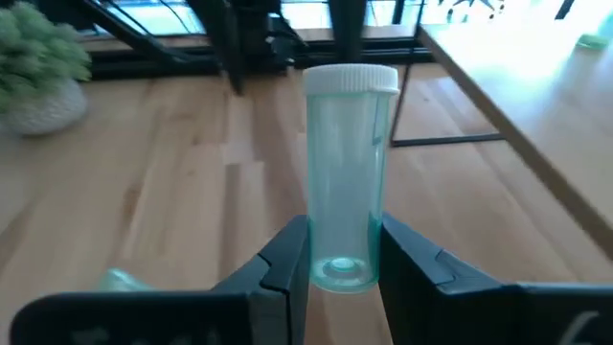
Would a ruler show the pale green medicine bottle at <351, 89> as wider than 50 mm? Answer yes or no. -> No.
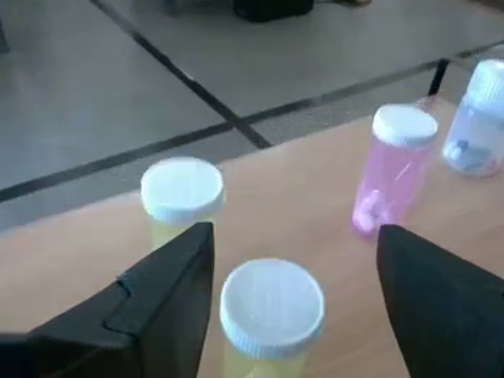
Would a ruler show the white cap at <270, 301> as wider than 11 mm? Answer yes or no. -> Yes.
